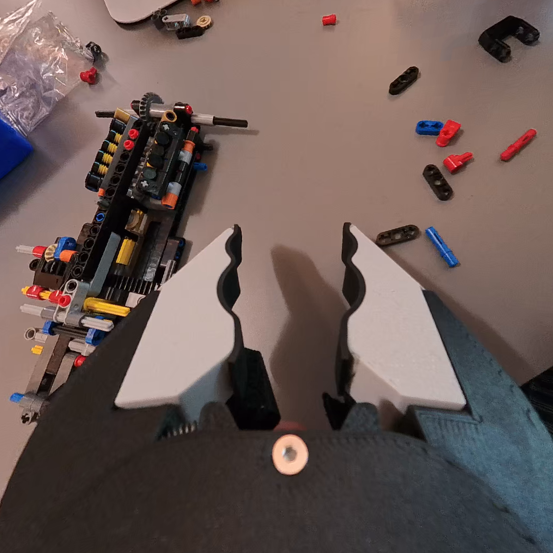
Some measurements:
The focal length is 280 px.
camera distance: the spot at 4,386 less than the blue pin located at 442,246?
no
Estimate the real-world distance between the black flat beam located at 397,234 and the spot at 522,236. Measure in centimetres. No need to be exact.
about 6 centimetres
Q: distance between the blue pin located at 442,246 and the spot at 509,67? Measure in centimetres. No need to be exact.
about 13 centimetres
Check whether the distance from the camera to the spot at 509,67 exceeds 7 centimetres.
yes
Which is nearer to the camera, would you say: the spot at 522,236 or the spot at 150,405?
the spot at 150,405
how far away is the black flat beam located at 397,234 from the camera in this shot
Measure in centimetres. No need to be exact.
about 16 centimetres
